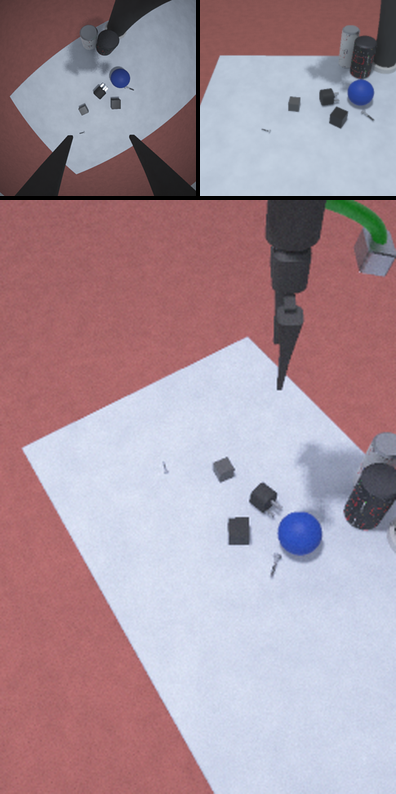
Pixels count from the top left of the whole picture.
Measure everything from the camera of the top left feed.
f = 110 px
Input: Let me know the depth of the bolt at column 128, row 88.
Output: about 45.3 centimeters
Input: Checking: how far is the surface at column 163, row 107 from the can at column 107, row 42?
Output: about 39.8 centimeters
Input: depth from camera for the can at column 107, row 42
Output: about 30.8 centimeters
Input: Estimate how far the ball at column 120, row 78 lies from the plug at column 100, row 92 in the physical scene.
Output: about 8.9 centimeters
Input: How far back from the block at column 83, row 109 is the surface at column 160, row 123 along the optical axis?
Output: about 6.9 centimeters
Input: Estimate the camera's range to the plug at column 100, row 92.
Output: about 41.6 centimeters
